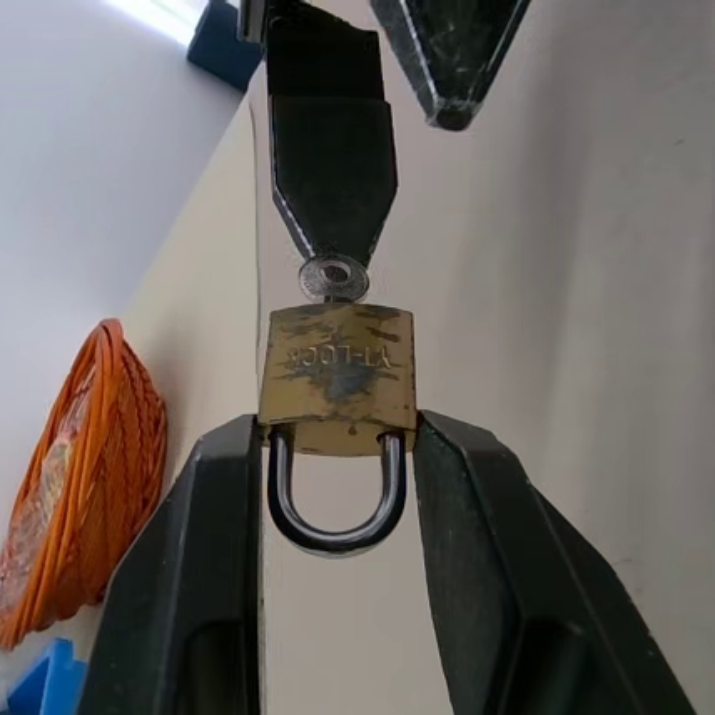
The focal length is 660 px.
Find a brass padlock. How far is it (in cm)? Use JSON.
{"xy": [338, 376], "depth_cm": 9.4}
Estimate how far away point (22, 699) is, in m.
0.466
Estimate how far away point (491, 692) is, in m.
0.066
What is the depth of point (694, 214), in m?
0.173
